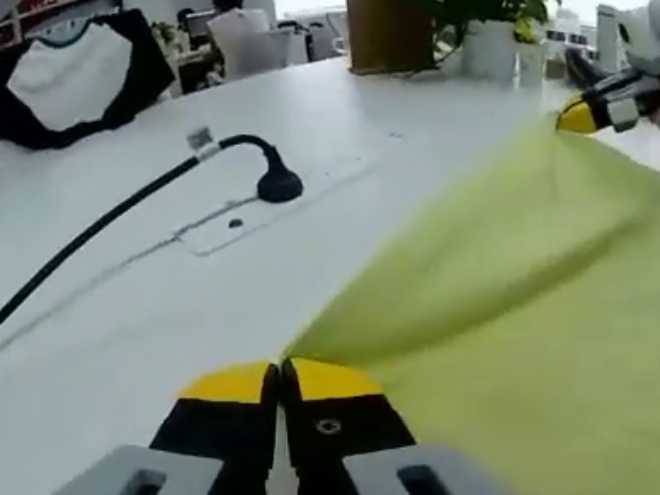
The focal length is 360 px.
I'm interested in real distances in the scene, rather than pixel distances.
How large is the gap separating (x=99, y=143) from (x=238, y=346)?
520 millimetres

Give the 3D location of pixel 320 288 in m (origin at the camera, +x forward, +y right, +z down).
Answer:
(0.202, -0.005, 0.023)

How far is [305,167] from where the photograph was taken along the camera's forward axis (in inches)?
13.24

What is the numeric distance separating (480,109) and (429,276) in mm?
396

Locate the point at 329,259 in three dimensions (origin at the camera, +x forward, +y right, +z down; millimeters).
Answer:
(223, 0, 7)

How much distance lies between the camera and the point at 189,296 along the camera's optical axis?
0.655ft

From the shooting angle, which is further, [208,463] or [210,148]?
[210,148]

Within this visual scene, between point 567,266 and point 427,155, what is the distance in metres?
0.200

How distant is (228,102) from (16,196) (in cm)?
41.5

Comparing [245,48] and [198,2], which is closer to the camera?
[245,48]

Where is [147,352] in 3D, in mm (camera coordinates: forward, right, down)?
(164, -93, 58)

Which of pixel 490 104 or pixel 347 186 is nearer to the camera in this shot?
pixel 347 186

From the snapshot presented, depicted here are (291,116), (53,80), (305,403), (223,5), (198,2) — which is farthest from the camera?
(198,2)

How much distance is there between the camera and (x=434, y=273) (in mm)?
185

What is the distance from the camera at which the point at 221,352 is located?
16.6cm

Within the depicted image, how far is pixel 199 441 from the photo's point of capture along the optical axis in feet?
0.226

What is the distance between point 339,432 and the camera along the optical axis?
76mm

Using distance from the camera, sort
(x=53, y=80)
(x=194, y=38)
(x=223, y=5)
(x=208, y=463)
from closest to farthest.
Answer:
(x=208, y=463)
(x=53, y=80)
(x=223, y=5)
(x=194, y=38)

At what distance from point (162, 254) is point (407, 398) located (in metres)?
0.189

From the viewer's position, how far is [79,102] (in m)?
0.585

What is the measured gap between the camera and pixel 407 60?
0.728 m

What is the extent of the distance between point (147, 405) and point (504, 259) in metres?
0.201

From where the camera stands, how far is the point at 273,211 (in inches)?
10.72
